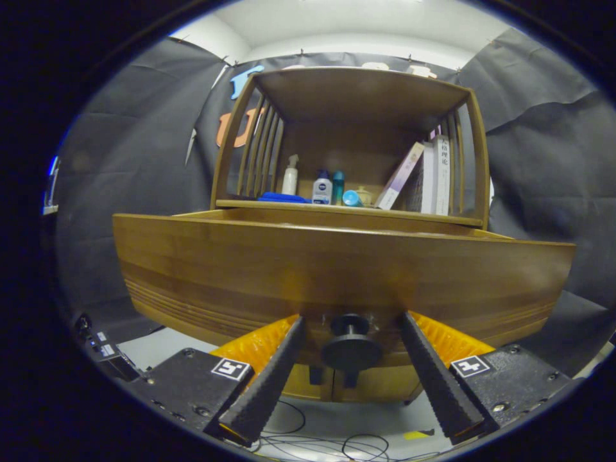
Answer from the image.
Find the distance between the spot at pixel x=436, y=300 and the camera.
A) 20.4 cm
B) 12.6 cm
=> B
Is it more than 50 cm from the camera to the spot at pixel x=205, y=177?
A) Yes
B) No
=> A
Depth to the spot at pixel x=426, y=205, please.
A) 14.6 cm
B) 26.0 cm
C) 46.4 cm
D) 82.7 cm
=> C
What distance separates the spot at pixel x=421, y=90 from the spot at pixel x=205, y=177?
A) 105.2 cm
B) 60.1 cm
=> A
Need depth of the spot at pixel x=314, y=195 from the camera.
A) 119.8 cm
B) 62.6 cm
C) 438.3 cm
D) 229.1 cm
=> B
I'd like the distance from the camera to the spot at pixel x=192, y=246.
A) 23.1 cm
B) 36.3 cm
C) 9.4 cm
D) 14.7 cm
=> D
